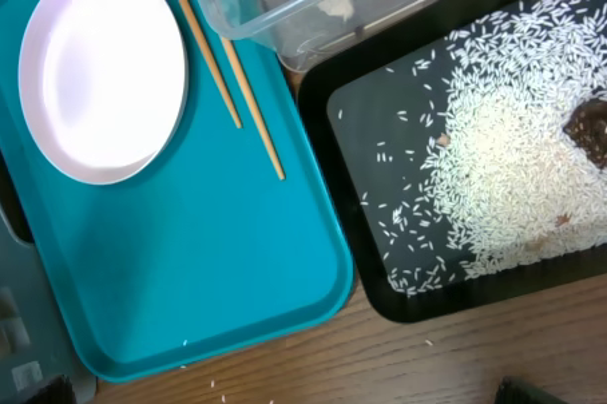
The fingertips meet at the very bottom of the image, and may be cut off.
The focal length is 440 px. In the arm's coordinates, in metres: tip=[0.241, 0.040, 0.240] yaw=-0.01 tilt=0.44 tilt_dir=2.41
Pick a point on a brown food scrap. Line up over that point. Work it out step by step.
Brown food scrap: at (602, 129)
Spot straight below the gripper: (394, 242)
Error right in the picture ~ 0.123 m
Error up in the picture ~ 0.079 m
Picture right, in the arm's axes = (cos(yaw), sin(yaw)) = (cos(-0.01), sin(-0.01)) = (1.000, -0.010)
Picture up, in the arm's axes = (-sin(yaw), cos(yaw)) = (0.010, 1.000)
Move = error right * picture right + error up * picture up = 0.123 * (1.000, -0.010) + 0.079 * (0.010, 1.000) = (0.124, 0.078) m
Goal = tip + move = (0.241, 0.040) + (0.124, 0.078) = (0.365, 0.118) m
Length of the move = sqrt(0.124**2 + 0.078**2) = 0.146 m
Already lined up (within 0.02 m)? 0.146 >= 0.02, so no
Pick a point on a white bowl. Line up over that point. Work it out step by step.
White bowl: at (103, 64)
Spot straight below the gripper: (394, 242)
Error right in the picture ~ -0.262 m
Error up in the picture ~ 0.148 m
Picture right, in the arm's axes = (cos(yaw), sin(yaw)) = (cos(-0.01), sin(-0.01)) = (1.000, -0.010)
Picture up, in the arm's axes = (-sin(yaw), cos(yaw)) = (0.010, 1.000)
Move = error right * picture right + error up * picture up = -0.262 * (1.000, -0.010) + 0.148 * (0.010, 1.000) = (-0.261, 0.151) m
Goal = tip + move = (0.241, 0.040) + (-0.261, 0.151) = (-0.020, 0.191) m
Length of the move = sqrt((-0.261)**2 + 0.151**2) = 0.302 m
Already lined up (within 0.02 m)? 0.302 >= 0.02, so no
